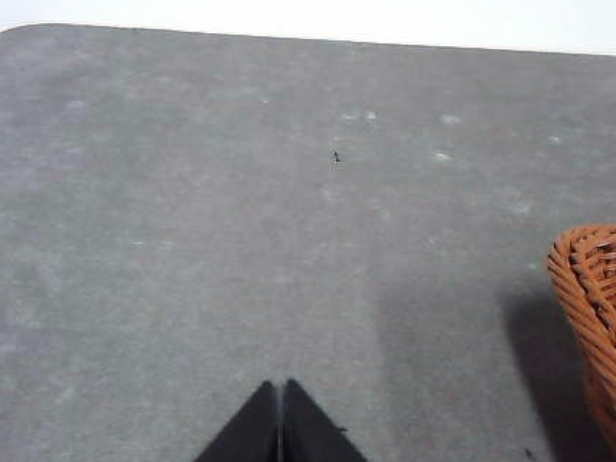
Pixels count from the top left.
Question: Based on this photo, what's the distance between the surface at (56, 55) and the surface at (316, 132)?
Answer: 0.300 meters

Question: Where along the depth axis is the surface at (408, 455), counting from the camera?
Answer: 0.262 meters

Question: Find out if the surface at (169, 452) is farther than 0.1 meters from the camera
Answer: Yep

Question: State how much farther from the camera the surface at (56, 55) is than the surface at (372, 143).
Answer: 0.138 meters

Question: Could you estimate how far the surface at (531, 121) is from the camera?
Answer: 0.565 meters

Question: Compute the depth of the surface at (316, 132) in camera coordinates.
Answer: 0.521 meters

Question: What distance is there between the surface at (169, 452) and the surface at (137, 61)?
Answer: 0.477 meters

